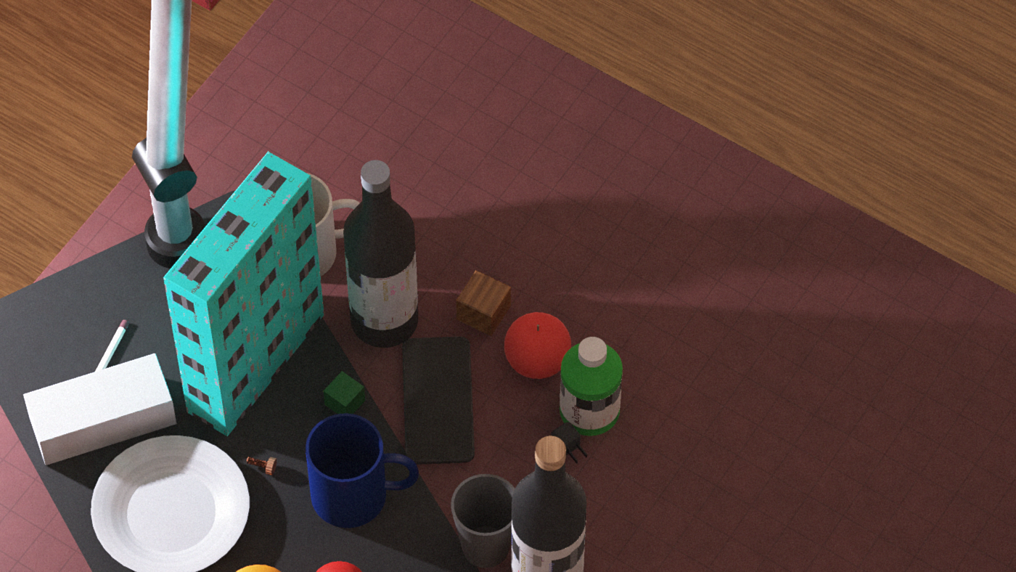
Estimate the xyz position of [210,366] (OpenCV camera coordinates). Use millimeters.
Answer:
(-314, 85, 3412)

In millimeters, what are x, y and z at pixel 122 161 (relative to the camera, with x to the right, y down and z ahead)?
(-562, -181, 4724)

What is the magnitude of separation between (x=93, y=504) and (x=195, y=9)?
1535mm

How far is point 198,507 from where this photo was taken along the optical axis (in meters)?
3.488

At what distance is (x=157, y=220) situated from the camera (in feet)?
11.781

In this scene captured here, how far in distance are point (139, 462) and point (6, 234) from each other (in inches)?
48.34

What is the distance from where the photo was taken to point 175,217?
357.6cm

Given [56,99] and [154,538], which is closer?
[154,538]

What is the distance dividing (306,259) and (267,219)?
149mm

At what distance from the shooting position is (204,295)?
10.799ft

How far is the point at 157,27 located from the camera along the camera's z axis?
329.7cm

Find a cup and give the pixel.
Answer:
(483, 518)

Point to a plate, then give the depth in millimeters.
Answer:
[170, 505], 3489 millimeters

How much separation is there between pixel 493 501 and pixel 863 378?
449 mm

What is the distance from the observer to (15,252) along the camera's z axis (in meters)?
4.644

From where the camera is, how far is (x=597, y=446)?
11.585 ft

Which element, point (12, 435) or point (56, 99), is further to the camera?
point (56, 99)

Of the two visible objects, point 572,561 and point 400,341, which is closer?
point 572,561

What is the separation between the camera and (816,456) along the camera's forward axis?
3525 millimetres
